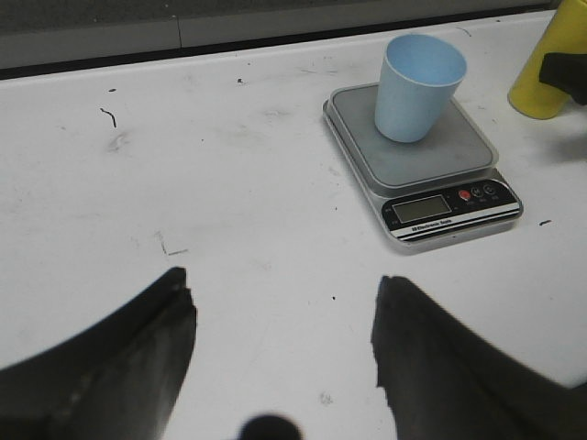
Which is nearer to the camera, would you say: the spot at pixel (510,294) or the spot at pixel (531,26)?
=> the spot at pixel (510,294)
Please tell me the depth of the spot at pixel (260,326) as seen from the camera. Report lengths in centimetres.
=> 36.6 centimeters
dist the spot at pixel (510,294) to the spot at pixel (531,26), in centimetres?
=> 49.0 centimeters
